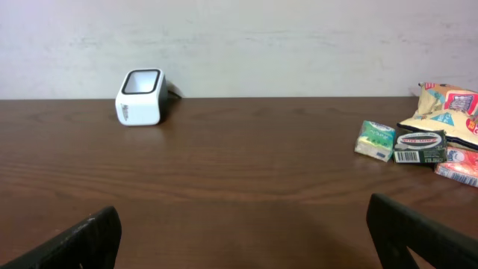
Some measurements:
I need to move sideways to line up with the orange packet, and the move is 30.5cm right.
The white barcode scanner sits 44.3cm from the gripper's fingertips.
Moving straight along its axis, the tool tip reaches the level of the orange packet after 21.1cm.
